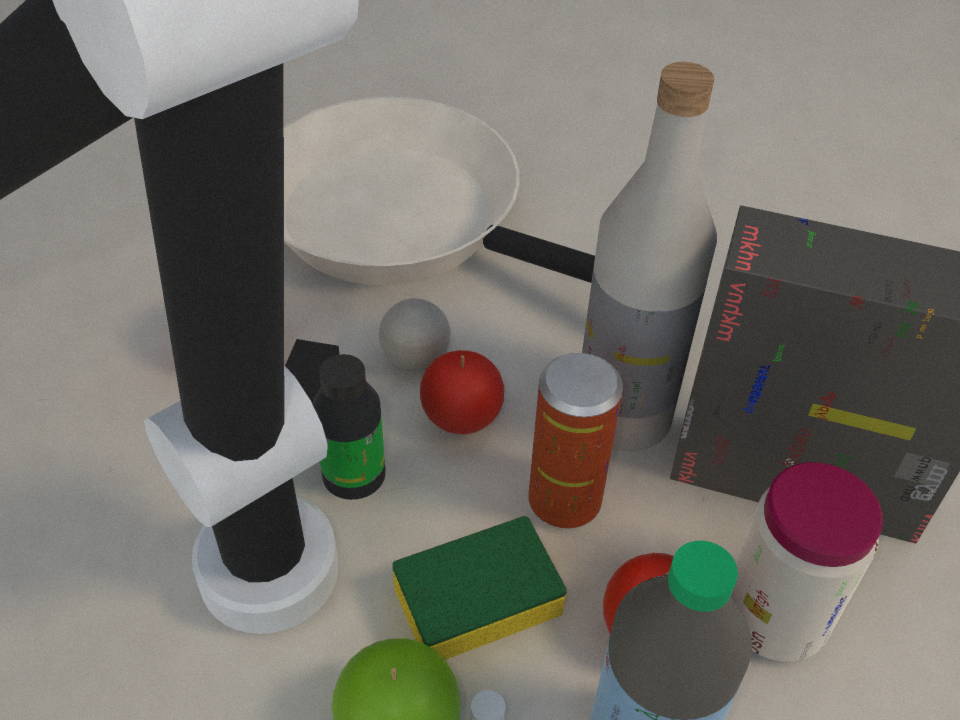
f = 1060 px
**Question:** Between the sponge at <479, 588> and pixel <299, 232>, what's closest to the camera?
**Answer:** The sponge at <479, 588>

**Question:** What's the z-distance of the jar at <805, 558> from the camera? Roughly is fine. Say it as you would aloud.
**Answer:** Sixty centimetres

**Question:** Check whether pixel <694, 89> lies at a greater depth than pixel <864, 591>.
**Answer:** No

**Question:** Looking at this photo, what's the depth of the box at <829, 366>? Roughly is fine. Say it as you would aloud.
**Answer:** Sixty-five centimetres

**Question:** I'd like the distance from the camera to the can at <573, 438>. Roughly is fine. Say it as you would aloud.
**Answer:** Sixty-seven centimetres

